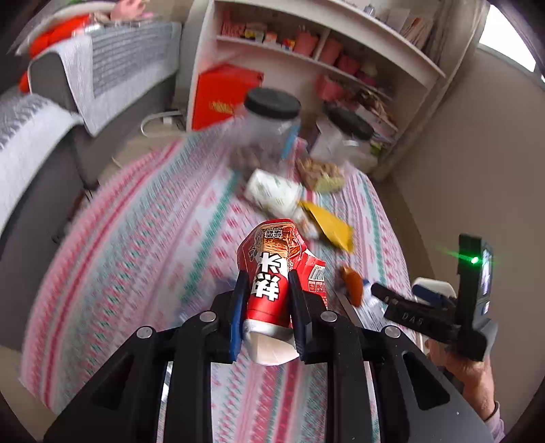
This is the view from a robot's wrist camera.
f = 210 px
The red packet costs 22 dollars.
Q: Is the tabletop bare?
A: No, a patterned cloth covers it.
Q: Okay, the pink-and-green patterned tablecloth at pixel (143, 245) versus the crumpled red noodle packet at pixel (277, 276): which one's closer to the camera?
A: The crumpled red noodle packet.
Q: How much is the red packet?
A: The red packet costs 22 dollars.
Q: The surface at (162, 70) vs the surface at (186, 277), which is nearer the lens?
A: The surface at (186, 277).
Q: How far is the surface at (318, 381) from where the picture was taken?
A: Around 21.7 centimeters.
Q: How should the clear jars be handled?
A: Grip them gently around the body and keep them upright so they don't tip or spill.
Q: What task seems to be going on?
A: The gripper seems to be picking up or moving a red and white packet over a cloth-covered table.
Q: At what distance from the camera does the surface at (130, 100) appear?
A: Around 55.0 centimeters.
